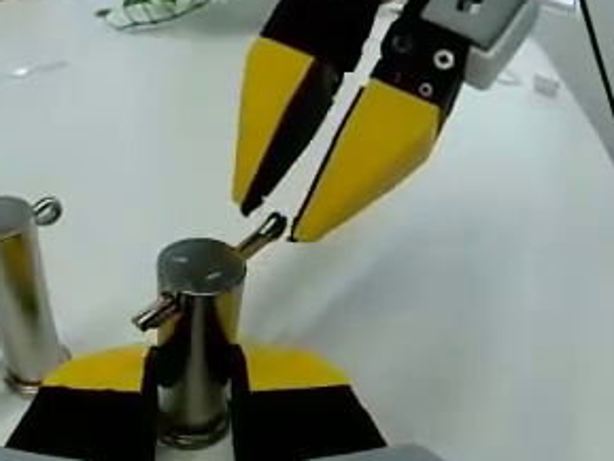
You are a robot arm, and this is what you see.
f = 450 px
Could you tell me how far apart the surface at (498,181) and the surface at (11,281) really are, in mm? No need to be exact.

322

Which of the surface at (283,181) and the surface at (498,181) is the camera farther from?

surface at (498,181)

The surface at (515,64) is how far from the camera, in mm? No need to be exact.

831

How much more distant than the surface at (222,164) is the surface at (20,39), in mm? No need to be exact.

189

Range to the surface at (294,272), in mm? No need to be exact.

201

